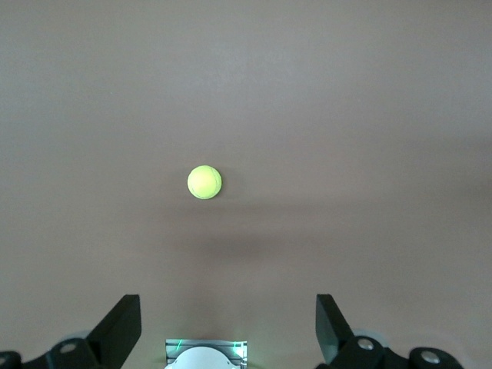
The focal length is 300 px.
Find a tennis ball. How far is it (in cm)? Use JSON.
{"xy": [205, 182], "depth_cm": 57.4}
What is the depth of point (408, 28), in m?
0.556
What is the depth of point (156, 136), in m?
0.604
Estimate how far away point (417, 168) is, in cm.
61.0
